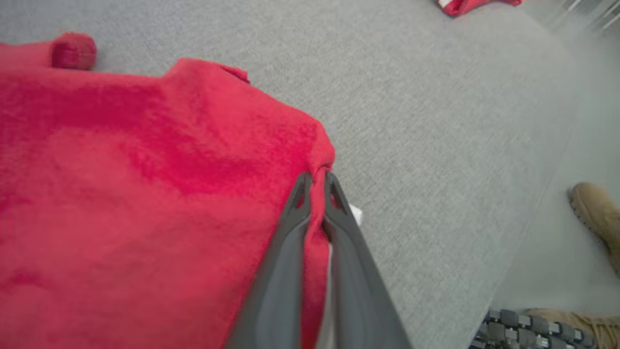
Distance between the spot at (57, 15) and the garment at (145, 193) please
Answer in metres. Approximately 0.161 metres.
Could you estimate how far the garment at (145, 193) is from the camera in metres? Its depth is about 0.115 metres.
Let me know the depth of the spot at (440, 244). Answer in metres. It's 0.143 metres away.
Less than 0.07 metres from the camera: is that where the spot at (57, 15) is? no
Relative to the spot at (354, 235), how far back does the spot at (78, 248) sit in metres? by 0.023 metres
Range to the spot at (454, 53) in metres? Somewhere near 0.224 metres.
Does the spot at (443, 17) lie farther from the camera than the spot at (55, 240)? yes
